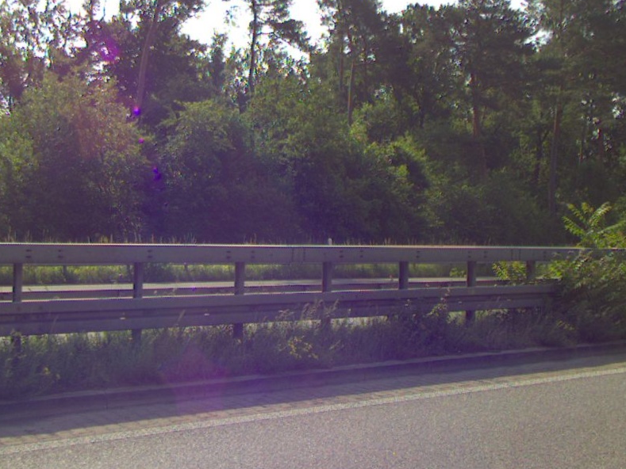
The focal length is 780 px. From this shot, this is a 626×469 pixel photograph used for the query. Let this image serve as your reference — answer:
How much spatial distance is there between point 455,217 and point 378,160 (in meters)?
8.42

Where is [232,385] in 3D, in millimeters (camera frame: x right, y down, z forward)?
(-776, 1383, 7417)

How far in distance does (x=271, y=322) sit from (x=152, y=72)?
42.4 meters

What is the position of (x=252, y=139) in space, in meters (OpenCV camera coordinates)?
(-3.64, -5.39, 46.33)

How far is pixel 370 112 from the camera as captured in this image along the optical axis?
7140cm

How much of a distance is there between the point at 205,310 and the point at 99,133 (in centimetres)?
2933

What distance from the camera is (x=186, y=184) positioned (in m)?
36.2

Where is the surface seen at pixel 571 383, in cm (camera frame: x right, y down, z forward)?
(257, 145, 859)

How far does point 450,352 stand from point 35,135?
98.6ft

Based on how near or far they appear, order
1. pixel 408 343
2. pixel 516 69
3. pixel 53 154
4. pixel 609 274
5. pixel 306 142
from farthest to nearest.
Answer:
pixel 516 69 > pixel 306 142 > pixel 53 154 > pixel 609 274 > pixel 408 343

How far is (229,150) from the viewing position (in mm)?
38346

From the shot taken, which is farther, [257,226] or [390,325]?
[257,226]

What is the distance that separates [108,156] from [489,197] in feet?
91.9

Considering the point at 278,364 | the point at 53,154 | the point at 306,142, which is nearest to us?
the point at 278,364

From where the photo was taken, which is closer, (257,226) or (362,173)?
(257,226)

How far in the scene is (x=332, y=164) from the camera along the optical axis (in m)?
45.0

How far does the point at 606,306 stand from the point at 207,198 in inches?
1054

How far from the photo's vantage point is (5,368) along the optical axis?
241 inches

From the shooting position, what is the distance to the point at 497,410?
7052 millimetres

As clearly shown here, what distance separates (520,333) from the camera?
424 inches

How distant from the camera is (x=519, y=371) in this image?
9.19 m

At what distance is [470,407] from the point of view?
7093 mm

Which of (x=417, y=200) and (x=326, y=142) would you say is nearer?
(x=326, y=142)
